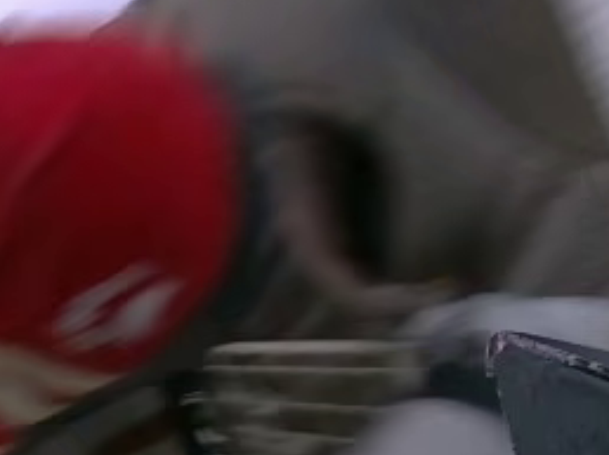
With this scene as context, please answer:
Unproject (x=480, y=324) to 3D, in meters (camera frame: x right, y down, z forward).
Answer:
(0.039, 0.022, 0.219)

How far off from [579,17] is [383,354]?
8.7 centimetres

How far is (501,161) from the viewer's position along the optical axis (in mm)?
216

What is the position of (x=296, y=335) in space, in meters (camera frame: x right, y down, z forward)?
(-0.003, 0.029, 0.250)

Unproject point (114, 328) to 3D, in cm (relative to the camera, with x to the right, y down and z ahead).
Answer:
(-4.9, 2.6, 23.1)

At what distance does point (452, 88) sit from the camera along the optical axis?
0.212 metres

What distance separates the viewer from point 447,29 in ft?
0.683

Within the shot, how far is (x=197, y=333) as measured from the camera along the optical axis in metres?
0.256

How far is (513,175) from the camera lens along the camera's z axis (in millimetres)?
216

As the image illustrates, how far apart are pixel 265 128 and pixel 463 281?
0.060 metres

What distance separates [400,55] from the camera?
0.694 ft

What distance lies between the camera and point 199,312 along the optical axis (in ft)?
0.811

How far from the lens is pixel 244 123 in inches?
8.97

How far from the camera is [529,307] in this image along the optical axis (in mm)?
217

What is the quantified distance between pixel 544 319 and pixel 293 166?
2.64 inches

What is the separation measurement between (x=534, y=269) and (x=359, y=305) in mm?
41
